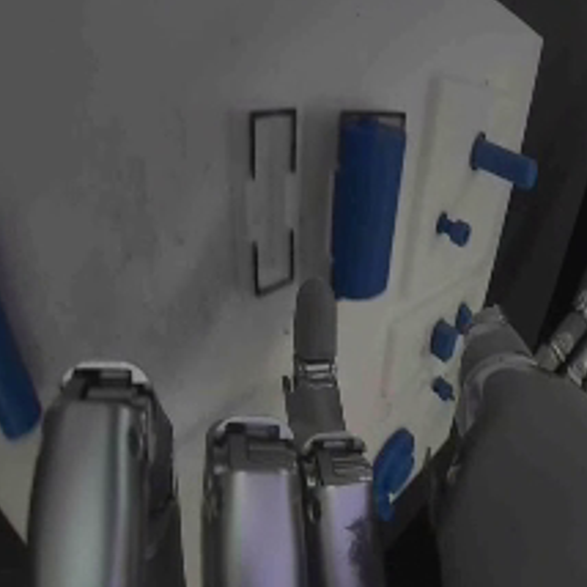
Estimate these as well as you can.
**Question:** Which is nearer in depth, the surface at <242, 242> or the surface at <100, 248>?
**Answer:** the surface at <100, 248>

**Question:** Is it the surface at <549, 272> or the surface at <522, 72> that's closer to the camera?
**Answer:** the surface at <522, 72>

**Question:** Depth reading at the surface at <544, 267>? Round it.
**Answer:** approx. 47cm

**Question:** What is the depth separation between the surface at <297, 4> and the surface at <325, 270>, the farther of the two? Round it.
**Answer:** approx. 5cm

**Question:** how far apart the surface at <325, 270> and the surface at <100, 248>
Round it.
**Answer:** approx. 10cm

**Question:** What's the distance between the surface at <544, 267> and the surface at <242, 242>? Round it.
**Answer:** approx. 51cm

